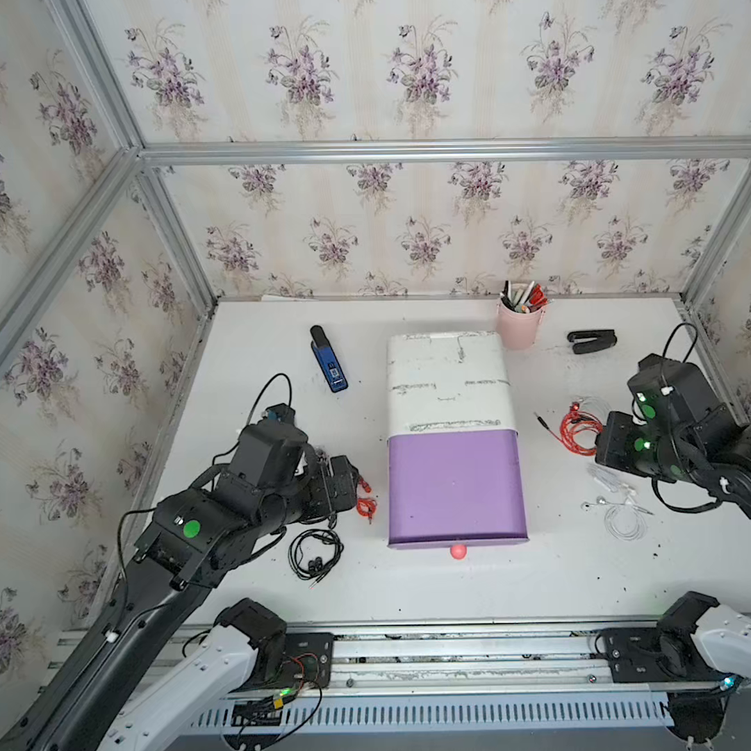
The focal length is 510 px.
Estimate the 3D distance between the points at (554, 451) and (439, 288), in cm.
63.0
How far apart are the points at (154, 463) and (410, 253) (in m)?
0.695
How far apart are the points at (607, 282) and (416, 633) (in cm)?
89.1
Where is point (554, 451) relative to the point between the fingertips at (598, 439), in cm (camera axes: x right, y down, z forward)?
-5.8, 1.8, 1.0
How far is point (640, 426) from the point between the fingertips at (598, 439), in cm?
11.4
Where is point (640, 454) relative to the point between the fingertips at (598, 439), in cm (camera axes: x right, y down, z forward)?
0.5, -0.7, -13.0
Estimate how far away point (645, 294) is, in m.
1.280
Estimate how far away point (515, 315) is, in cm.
105.5
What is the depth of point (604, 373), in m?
1.096
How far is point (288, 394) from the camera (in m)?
0.611
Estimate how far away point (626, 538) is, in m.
0.861
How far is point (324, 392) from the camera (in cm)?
105.7
